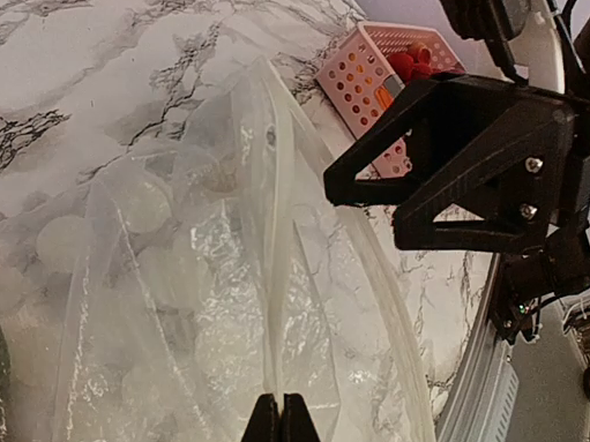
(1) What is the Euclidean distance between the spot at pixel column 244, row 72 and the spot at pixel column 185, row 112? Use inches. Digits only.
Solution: 4
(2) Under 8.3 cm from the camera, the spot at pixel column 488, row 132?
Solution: no
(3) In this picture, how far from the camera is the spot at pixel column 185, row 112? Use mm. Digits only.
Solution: 278
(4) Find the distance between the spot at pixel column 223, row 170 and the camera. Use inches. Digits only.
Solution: 11
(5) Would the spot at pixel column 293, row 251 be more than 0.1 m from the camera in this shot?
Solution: yes
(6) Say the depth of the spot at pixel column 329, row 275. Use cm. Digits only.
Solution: 30
